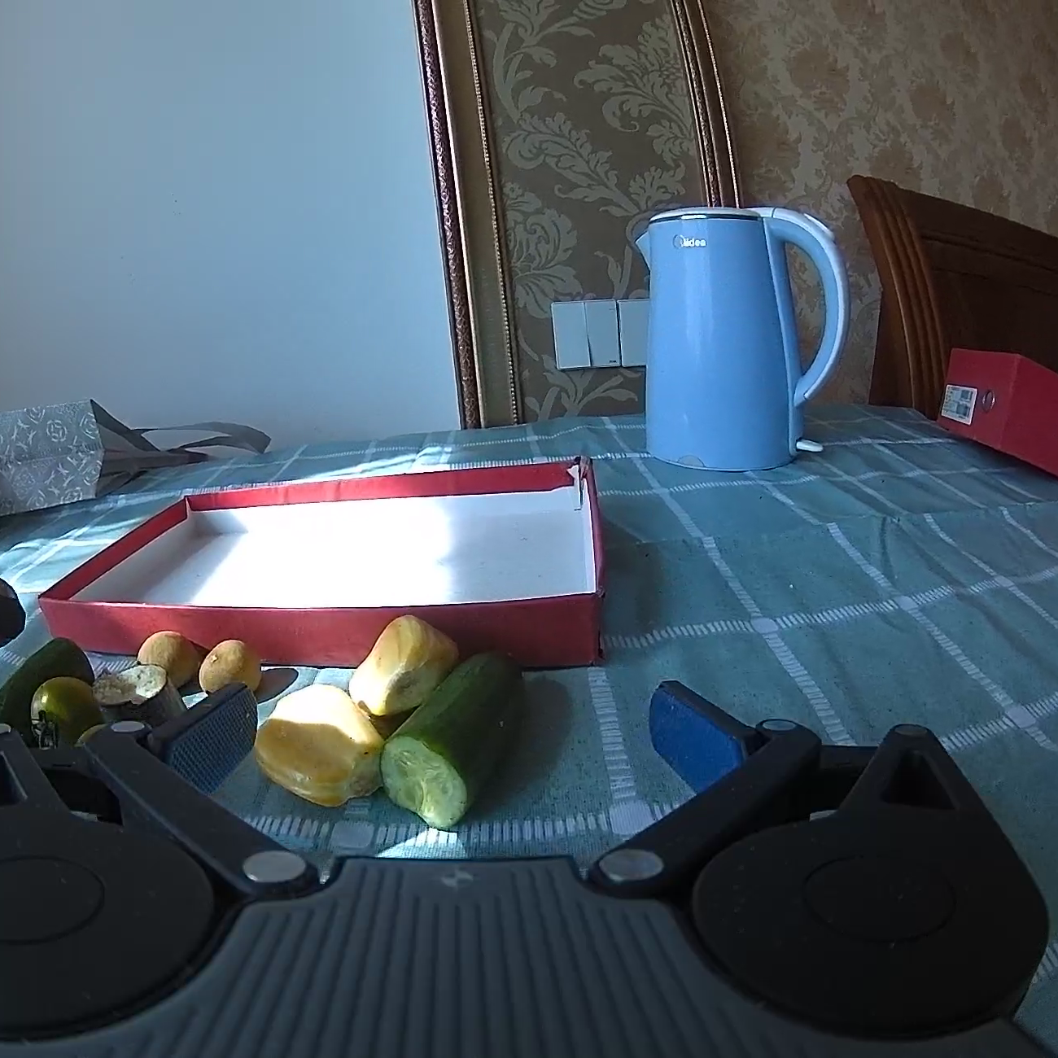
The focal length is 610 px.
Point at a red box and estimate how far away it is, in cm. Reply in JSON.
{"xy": [498, 556], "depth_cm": 36.4}
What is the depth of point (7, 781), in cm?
6.8
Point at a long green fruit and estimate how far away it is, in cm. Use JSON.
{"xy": [439, 758], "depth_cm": 17.5}
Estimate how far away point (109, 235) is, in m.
0.770
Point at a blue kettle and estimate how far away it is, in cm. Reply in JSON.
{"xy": [728, 387], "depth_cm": 47.0}
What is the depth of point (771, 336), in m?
0.450
